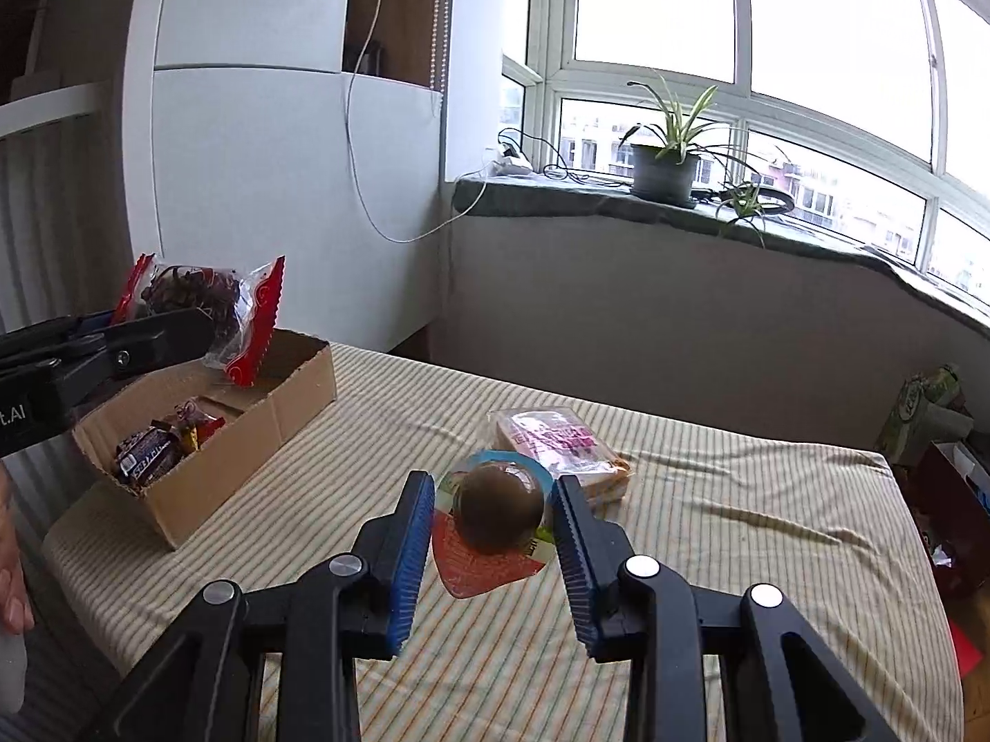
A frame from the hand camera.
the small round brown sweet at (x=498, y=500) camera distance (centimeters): 11.2
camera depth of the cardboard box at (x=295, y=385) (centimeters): 35.9
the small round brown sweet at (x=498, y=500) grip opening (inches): 1.0
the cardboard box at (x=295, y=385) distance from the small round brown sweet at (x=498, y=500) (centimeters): 30.4
